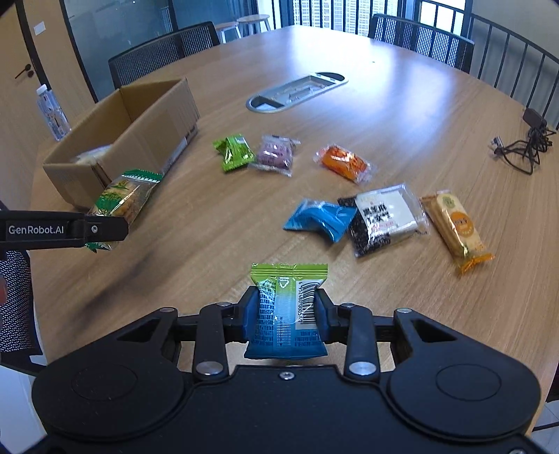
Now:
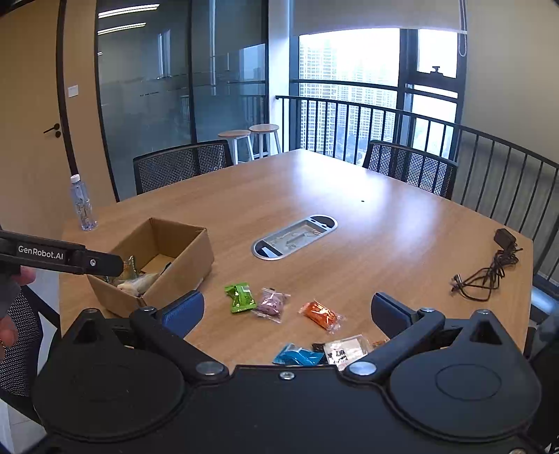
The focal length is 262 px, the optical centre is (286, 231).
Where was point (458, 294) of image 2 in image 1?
[500, 160]
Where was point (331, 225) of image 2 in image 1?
[340, 79]
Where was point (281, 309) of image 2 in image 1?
[290, 159]
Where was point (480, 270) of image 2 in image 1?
[517, 142]
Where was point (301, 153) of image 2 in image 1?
[295, 27]
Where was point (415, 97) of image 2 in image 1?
out of view
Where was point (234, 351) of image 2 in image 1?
[229, 218]
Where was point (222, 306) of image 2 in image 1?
[210, 167]
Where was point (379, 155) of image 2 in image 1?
[383, 28]
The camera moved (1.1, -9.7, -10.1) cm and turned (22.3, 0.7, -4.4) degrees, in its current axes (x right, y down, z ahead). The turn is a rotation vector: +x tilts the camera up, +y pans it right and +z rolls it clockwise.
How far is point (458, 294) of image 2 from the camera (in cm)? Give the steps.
In image 1: (500, 160)
Lens distortion: too large to triangulate
Depth ≈ 45.9 cm
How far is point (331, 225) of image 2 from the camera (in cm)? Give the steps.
In image 1: (340, 79)
Lens distortion: too large to triangulate
Depth ≈ 69.8 cm
